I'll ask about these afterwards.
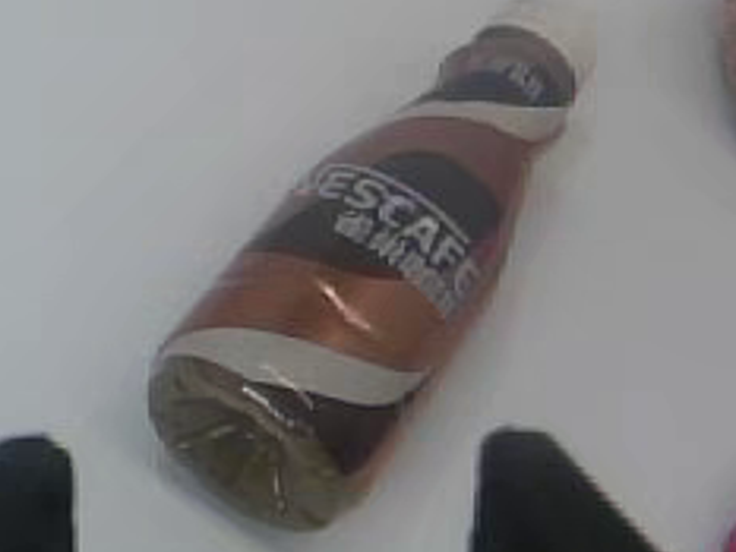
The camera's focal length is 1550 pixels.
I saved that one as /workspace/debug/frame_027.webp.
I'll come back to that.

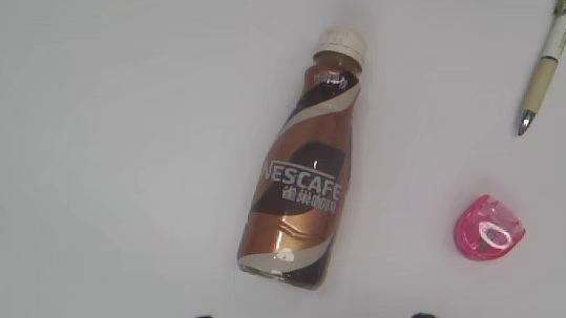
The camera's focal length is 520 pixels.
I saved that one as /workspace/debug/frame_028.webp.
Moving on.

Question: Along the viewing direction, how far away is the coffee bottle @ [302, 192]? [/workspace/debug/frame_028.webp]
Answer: 301mm

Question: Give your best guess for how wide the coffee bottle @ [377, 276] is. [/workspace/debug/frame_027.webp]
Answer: 55mm

